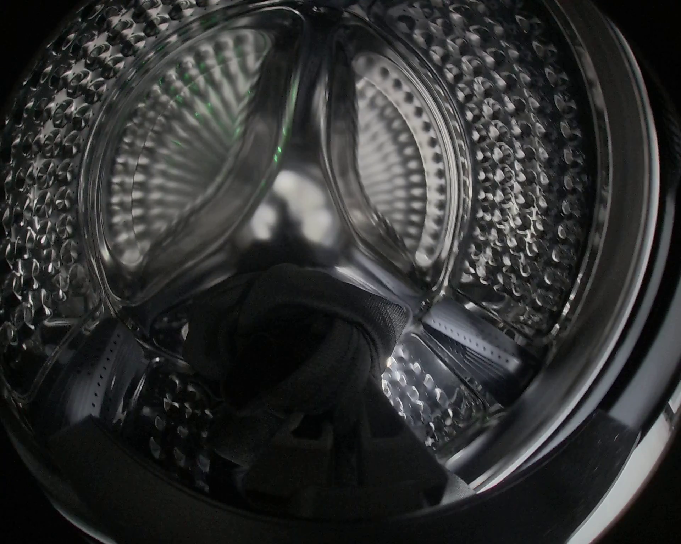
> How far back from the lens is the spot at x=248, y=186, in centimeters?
13.4 centimeters
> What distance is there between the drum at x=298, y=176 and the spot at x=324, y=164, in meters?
0.025 meters
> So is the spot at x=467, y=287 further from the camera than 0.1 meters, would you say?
yes
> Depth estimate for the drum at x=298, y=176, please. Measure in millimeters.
143 millimeters
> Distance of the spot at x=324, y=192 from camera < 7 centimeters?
no
